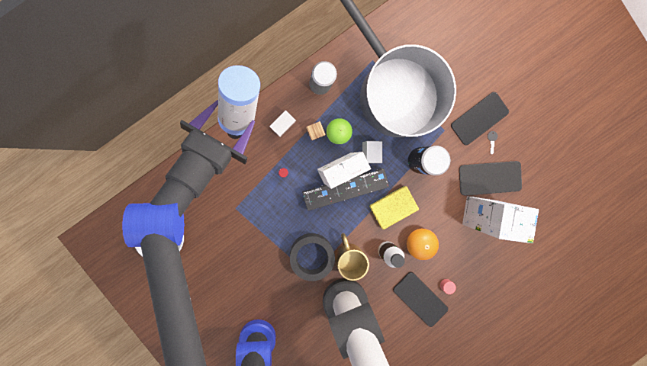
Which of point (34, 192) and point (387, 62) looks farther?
point (34, 192)

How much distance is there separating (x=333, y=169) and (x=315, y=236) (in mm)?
214

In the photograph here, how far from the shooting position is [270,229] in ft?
3.543

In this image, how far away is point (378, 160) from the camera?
103.3 centimetres

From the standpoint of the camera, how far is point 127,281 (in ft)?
3.481

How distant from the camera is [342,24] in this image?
1.678 meters

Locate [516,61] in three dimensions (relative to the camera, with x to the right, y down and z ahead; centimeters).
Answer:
(48.4, -30.5, 110.4)

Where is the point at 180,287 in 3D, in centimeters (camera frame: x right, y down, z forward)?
(-20.4, 14.9, 62.8)

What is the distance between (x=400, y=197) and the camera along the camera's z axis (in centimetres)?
107.4

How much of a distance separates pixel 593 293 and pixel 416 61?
2.510ft

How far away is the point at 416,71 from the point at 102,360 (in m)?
1.551

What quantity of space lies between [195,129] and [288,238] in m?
0.435

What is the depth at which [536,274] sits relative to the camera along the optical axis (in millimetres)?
1140

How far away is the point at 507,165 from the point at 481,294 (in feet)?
1.102

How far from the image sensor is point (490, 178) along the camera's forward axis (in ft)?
3.634

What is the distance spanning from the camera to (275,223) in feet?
3.543

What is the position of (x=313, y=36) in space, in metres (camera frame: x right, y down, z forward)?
(-0.036, -0.557, 1.673)

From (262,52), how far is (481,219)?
1.049 m

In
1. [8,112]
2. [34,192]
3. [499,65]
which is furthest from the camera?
[34,192]

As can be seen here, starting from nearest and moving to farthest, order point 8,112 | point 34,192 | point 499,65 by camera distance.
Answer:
1. point 8,112
2. point 499,65
3. point 34,192

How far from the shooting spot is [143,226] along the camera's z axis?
25.39 inches
